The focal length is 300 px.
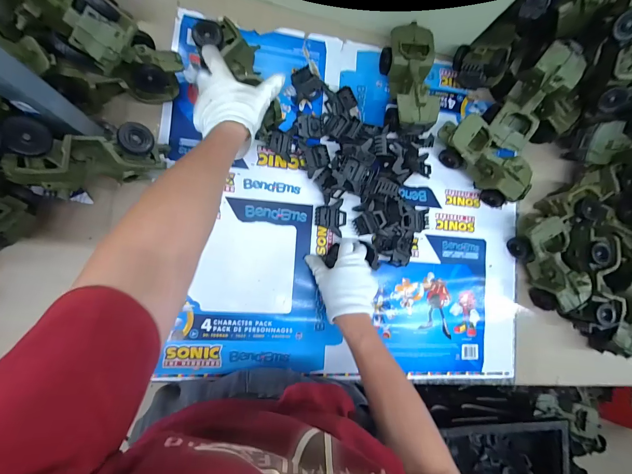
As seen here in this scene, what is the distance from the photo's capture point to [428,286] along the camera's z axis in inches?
22.69

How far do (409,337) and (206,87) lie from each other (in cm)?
53.0

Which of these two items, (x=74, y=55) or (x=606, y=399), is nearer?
(x=74, y=55)

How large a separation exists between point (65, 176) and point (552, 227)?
0.772 meters

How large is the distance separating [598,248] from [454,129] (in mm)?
343

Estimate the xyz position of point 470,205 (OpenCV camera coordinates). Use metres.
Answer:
(0.308, -0.063, 0.605)

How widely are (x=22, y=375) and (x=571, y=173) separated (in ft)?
2.832

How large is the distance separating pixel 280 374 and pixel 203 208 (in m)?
0.255

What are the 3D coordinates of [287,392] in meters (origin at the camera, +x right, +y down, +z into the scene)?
(-0.035, 0.190, 0.372)

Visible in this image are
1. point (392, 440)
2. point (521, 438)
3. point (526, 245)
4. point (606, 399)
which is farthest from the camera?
point (606, 399)

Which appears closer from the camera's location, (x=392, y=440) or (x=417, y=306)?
(x=392, y=440)

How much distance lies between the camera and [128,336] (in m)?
0.182

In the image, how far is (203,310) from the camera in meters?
0.502

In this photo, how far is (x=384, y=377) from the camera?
390mm

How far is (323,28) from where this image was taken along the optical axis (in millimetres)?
871

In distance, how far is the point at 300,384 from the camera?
0.389 m

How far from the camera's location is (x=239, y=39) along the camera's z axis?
47.0 cm

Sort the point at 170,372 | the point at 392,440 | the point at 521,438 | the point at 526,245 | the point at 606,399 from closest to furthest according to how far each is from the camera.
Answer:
the point at 392,440 < the point at 170,372 < the point at 526,245 < the point at 521,438 < the point at 606,399

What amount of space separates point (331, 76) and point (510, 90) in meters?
0.337

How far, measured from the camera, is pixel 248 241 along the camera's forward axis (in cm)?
52.6

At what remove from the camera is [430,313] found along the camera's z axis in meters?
0.574

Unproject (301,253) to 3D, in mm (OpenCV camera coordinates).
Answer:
(-26, 29, 539)

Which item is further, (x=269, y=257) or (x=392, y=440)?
(x=269, y=257)
